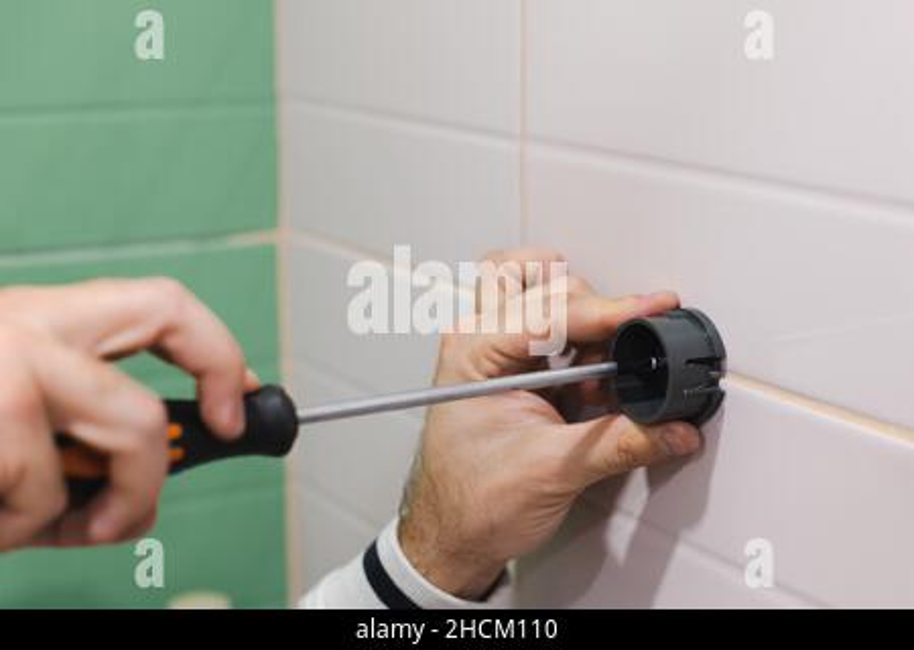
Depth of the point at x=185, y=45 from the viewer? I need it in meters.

1.025

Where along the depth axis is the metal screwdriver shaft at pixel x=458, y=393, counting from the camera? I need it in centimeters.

77.8

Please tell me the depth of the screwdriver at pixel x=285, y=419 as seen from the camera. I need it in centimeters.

72.2

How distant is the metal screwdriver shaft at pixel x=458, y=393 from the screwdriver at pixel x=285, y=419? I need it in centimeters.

8.2

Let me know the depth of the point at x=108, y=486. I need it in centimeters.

70.1

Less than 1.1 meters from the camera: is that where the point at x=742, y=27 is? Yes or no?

yes

